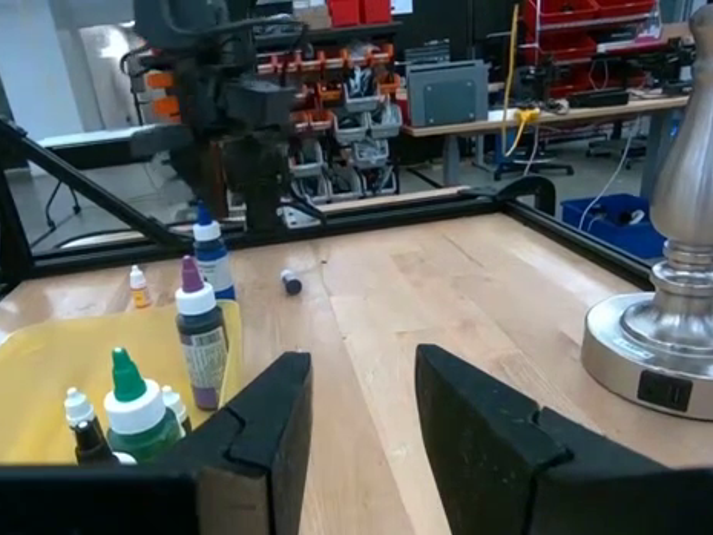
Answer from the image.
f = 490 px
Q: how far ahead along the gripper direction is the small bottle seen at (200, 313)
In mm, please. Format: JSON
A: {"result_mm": 223}
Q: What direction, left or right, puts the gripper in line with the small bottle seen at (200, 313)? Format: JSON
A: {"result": "left"}
